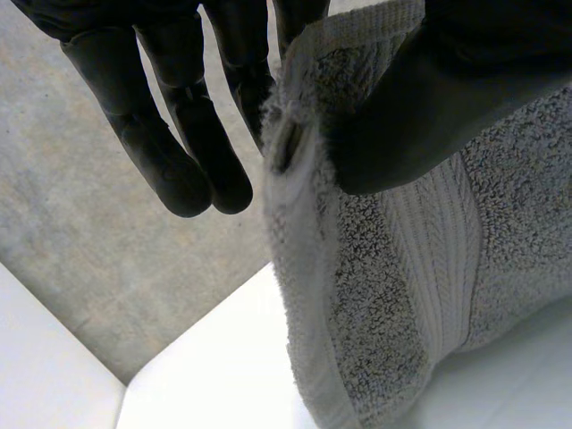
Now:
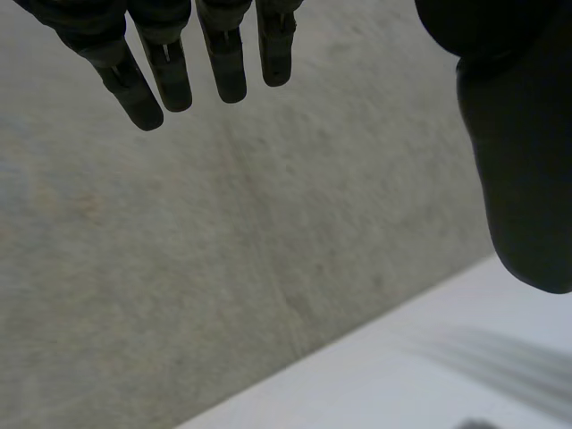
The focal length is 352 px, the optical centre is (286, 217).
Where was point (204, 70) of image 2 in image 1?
out of view
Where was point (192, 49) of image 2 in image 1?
out of view
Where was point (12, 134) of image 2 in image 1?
out of view
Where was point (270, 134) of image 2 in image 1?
out of view
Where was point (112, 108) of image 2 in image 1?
out of view
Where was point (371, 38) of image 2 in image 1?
out of view
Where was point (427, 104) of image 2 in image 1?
out of view
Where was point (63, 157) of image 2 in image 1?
out of view
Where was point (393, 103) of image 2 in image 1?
out of view
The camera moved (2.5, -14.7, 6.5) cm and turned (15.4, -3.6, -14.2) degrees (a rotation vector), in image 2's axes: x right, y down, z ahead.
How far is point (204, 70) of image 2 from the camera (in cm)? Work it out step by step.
In image 1: out of view, so can't triangulate
Estimated depth ≈ 64.4 cm
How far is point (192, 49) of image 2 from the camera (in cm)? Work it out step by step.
In image 1: out of view, so can't triangulate
Estimated depth ≈ 63.9 cm
